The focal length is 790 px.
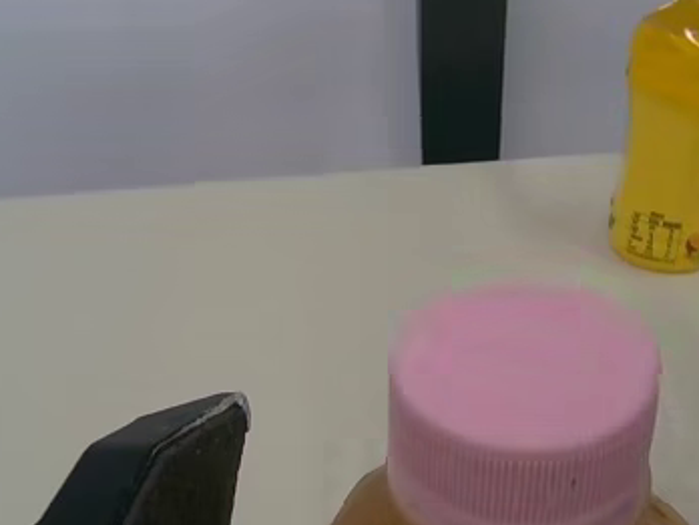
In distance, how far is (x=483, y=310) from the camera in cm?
8.4

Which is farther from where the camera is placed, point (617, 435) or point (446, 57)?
point (446, 57)

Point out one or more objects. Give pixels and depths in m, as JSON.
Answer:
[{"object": "yellow bottle", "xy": [681, 109], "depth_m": 0.369}]

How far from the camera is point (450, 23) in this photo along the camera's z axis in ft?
2.100

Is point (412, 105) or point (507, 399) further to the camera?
point (412, 105)

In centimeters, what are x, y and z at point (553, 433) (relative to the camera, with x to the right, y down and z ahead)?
(1.8, 1.5, 6.8)

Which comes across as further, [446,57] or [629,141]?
[446,57]

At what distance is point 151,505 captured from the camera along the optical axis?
2.80 inches

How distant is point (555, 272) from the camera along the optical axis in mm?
415

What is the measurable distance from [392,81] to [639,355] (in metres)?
0.615

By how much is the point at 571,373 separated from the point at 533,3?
622mm

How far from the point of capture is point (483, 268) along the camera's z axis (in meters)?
0.422

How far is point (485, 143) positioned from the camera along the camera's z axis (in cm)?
68.9

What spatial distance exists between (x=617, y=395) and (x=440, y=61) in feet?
2.001

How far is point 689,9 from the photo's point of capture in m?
0.362

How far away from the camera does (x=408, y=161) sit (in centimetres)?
71.1

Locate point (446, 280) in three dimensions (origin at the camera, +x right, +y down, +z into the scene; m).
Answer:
(0.051, 0.010, 0.413)
